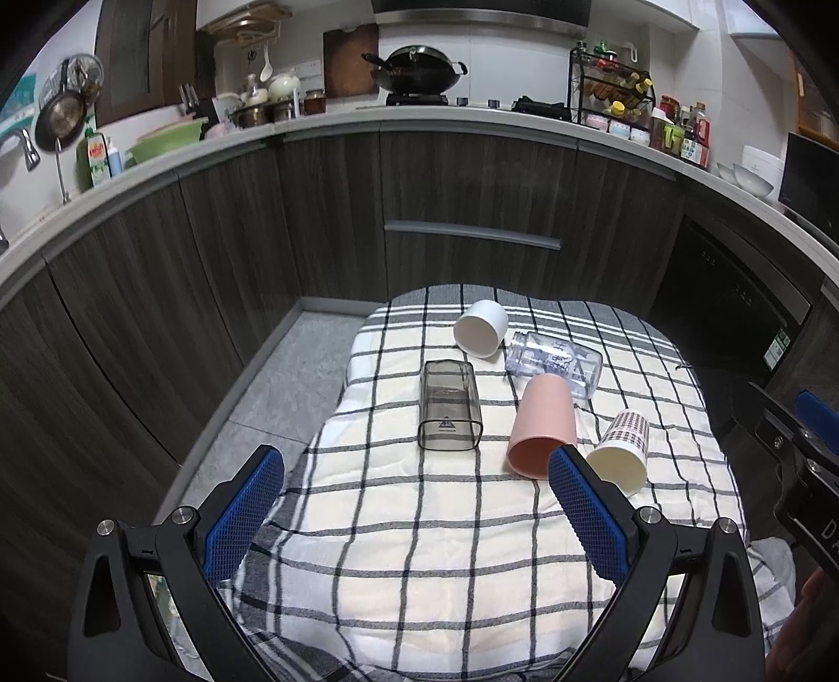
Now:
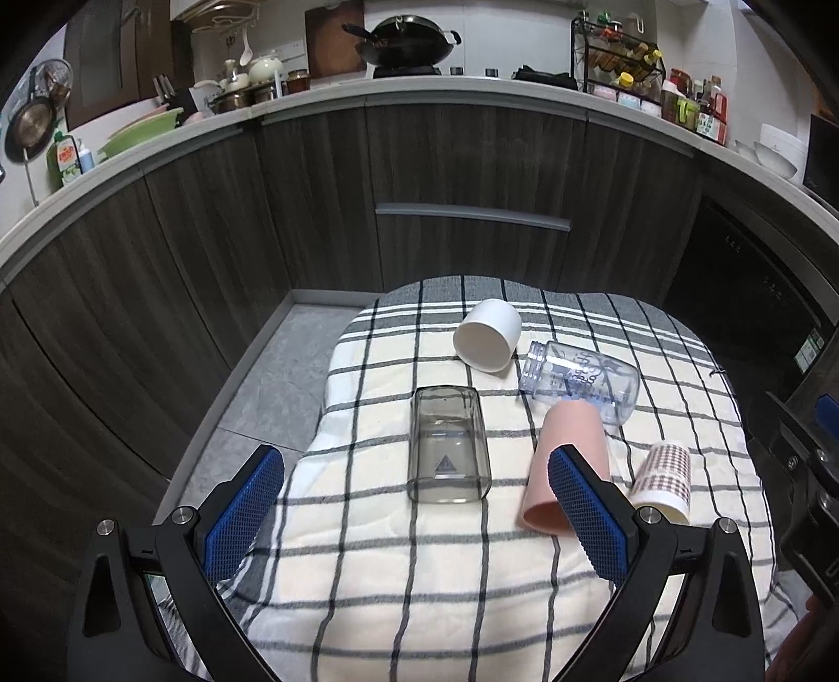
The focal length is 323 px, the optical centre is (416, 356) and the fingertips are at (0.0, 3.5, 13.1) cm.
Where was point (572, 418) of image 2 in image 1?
[547, 391]
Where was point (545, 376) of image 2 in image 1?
[526, 361]
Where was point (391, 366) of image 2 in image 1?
[403, 352]
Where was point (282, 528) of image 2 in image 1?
[312, 471]
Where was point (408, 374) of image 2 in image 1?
[416, 357]
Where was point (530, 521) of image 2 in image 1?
[515, 466]
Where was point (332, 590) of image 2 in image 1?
[354, 518]
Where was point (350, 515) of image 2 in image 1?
[370, 459]
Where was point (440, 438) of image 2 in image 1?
[443, 404]
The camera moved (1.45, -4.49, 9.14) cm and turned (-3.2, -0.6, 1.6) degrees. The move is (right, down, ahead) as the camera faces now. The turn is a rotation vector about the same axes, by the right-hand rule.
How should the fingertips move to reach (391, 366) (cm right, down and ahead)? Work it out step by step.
Same point in image 1: (403, 352)
Lens distortion: small
Corrected for the turn = (403, 352) rotated by (3.2, 0.6, -1.6) degrees = (406, 334)
Shift in y = 334 − 366 = -32 px
Pixels from centre = 334 − 356 = -22 px
Depth = (focal length × move down − pixels from centre × move ahead) ÷ shift = (323 × (-4.49) − (-22) × 9.14) ÷ (-32) = (-1450.27 − (-201.08)) ÷ (-32) = -1249.19 ÷ (-32) = 39.0 cm
Right of the camera = (x − centre x) × depth ÷ focal length = (391 − 416) × 39.0 ÷ 323 = -3.0 cm
Down from the camera = (y − centre y) × depth ÷ focal length = (366 − 356) × 39.0 ÷ 323 = 1.2 cm
From the fingertips = (right, down, depth) − fingertips = (-3.0, 1.2, 39.0) − (0.0, 3.5, 13.1) = (-3.0, -2.3, 25.9) cm
If I closed now, would that point be between the fingertips? no
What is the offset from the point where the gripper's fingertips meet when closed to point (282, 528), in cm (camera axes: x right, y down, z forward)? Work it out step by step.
Same point in image 1: (312, 471)
Lens distortion: too large to triangulate
Estimated depth ≈ 24.6 cm
Right of the camera ≈ -12.3 cm
Down from the camera ≈ 15.7 cm
From the fingertips = (right, down, depth) − fingertips = (-12.3, 15.7, 24.6) − (0.0, 3.5, 13.1) = (-12.3, 12.2, 11.5) cm
If I closed now, would that point be between the fingertips? no
